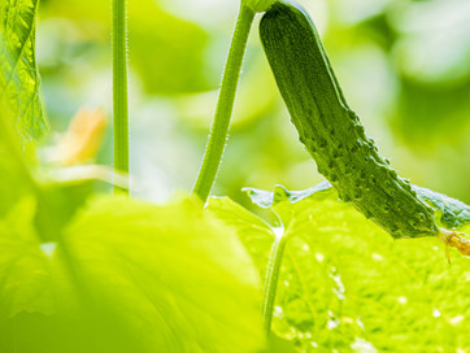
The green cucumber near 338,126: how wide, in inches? I'd say 0.9 in.
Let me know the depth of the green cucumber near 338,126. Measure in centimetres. About 53.8 cm from the camera.
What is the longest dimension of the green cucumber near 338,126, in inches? around 4.1 in
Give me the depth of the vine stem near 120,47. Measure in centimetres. Looks like 51.5 cm.
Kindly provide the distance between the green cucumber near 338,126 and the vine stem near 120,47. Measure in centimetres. About 9.1 cm, straight-line.
